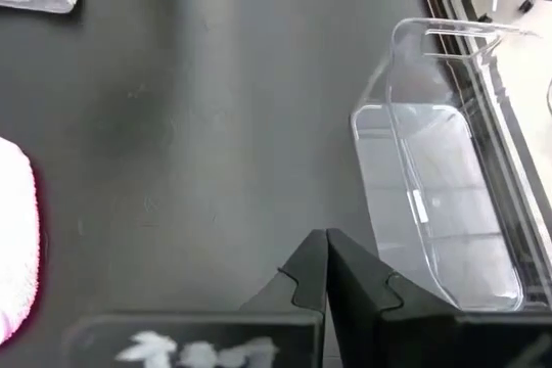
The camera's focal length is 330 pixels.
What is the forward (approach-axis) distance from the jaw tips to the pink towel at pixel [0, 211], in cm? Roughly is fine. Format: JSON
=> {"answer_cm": 13}
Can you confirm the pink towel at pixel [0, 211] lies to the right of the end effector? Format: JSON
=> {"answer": false}
